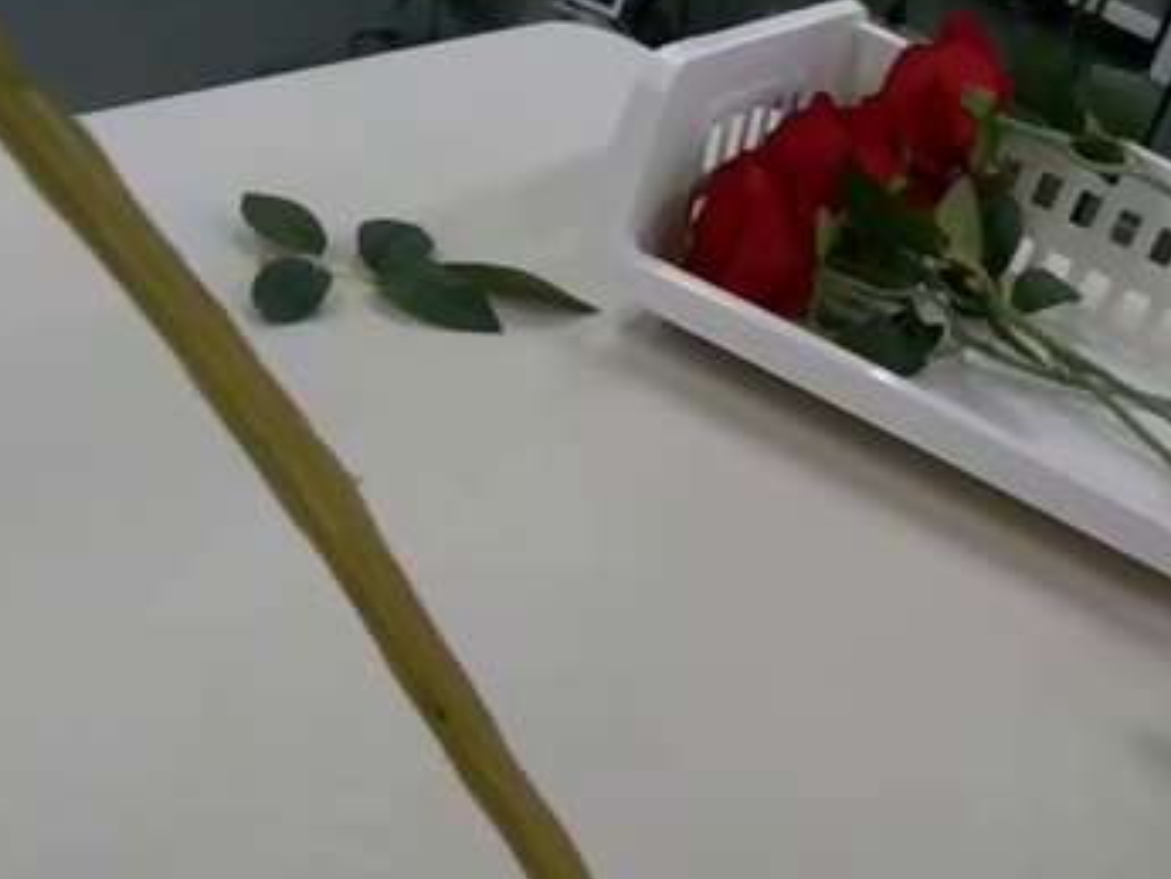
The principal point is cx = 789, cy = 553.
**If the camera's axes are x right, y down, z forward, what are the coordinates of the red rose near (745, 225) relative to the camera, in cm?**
-2.1, -14.9, 60.4

